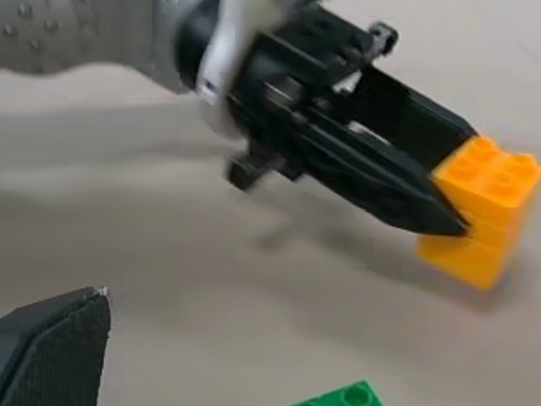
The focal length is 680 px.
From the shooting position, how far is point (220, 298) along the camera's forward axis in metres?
0.276

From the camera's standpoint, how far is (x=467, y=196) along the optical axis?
247 millimetres

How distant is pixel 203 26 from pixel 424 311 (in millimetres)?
144

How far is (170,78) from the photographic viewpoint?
0.982 ft

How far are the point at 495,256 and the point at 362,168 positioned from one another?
60 millimetres

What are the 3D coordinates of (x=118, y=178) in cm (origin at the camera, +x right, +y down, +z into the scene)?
(-7.5, -1.2, 34.1)

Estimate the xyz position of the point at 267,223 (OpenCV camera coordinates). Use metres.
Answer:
(-0.002, 0.010, 0.314)

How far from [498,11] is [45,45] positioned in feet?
1.247

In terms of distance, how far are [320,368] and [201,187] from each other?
12.2 cm

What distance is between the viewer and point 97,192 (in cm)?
33.1

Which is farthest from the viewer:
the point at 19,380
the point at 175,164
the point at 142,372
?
the point at 175,164

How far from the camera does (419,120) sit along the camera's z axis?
28.8cm

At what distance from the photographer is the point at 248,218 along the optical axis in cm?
31.6

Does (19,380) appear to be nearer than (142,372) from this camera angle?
Yes

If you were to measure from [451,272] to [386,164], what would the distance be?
0.054m

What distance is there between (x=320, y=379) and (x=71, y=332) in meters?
0.171

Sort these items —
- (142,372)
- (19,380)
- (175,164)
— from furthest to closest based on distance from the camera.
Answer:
(175,164), (142,372), (19,380)

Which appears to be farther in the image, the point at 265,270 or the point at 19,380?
the point at 265,270

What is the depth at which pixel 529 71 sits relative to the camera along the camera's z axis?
455mm

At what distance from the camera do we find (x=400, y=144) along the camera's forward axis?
0.296 metres

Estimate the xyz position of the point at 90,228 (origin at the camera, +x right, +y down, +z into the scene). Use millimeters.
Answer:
(-81, 12, 310)

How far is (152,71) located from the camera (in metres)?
0.301
